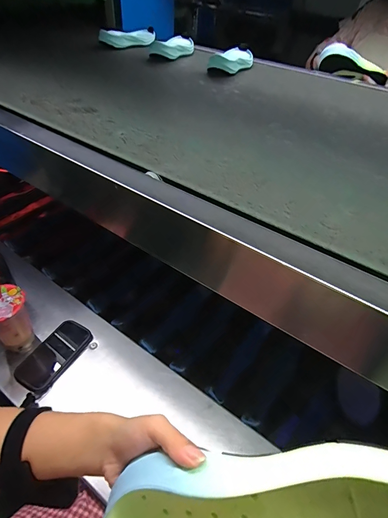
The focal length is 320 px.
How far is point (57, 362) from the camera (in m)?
0.666
